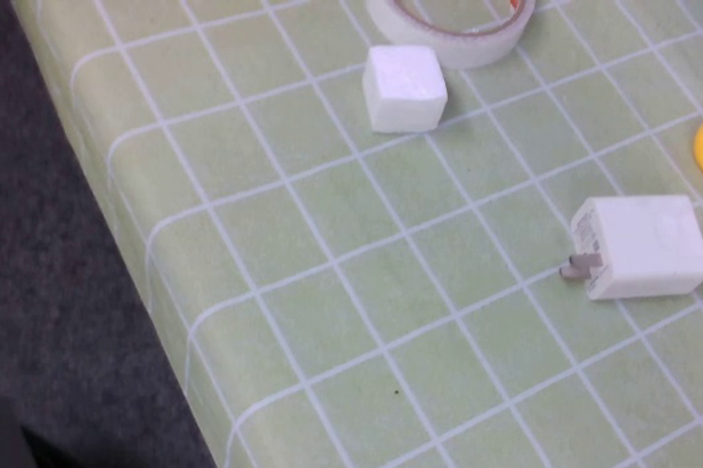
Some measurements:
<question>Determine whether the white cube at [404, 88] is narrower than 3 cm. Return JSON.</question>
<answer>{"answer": false}</answer>
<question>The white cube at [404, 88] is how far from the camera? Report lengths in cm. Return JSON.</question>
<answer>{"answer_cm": 38.0}</answer>
